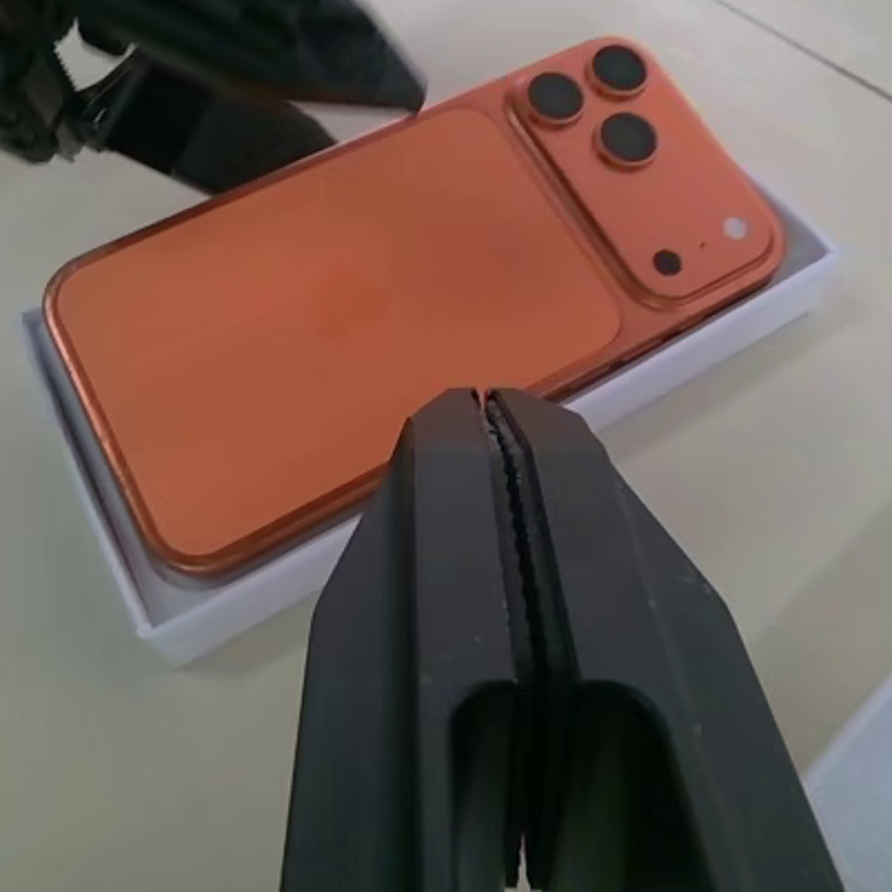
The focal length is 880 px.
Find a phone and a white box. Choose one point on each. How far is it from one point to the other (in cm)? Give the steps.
Phone: at (546, 225), depth ≈ 20.6 cm
White box: at (183, 615), depth ≈ 16.8 cm
Difference across the image ≈ 11.1 cm
Depth difference = 20.6 − 16.8 = 3.8 cm
Straight-line distance = √(difference across the image² + depth difference²) = √(11.1² + 3.8²) = 11.7 cm
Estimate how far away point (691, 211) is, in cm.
20.8
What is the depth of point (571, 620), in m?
0.061
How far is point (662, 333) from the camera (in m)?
0.197
